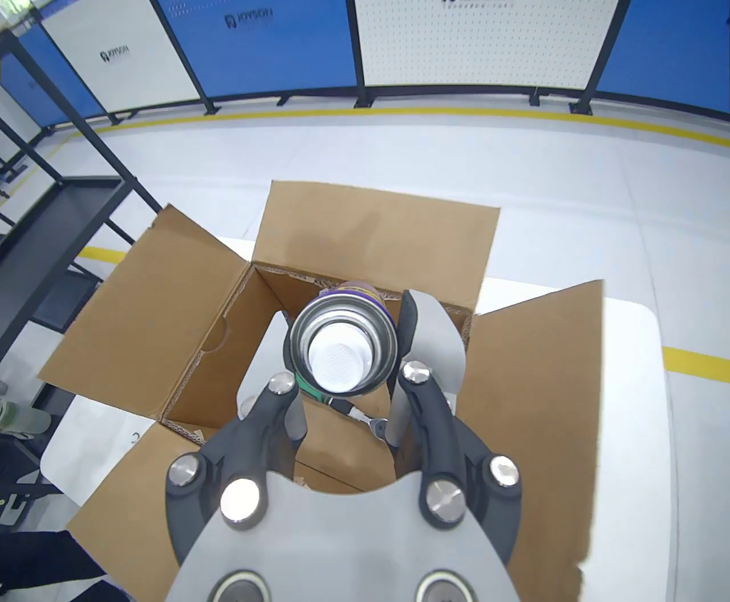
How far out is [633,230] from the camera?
1.246 meters

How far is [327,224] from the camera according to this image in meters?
0.362

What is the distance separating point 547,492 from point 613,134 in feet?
7.981

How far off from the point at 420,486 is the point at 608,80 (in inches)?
103.11

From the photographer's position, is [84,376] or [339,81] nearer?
[84,376]

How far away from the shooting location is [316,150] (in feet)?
6.245

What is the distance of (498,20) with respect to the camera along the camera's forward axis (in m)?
1.450

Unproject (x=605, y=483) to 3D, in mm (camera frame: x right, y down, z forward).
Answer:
(332, 232, 336)

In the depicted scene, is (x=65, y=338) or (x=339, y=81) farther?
(x=339, y=81)

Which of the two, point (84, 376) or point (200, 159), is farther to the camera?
point (200, 159)

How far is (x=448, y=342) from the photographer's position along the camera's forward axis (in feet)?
0.327

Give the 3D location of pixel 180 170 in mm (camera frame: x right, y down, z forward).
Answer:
(-1310, -1020, 2028)

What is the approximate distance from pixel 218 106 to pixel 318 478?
3.164 metres

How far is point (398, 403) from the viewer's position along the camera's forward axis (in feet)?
0.294

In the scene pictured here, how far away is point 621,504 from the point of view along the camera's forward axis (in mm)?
322

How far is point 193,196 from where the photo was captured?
6.028 feet

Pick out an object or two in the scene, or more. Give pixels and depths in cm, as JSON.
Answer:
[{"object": "can", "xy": [341, 354], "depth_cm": 9.3}, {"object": "box", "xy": [216, 318], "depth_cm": 35.8}, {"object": "ratchet", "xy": [367, 421], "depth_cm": 40.2}]

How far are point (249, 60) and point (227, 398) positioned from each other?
2682mm
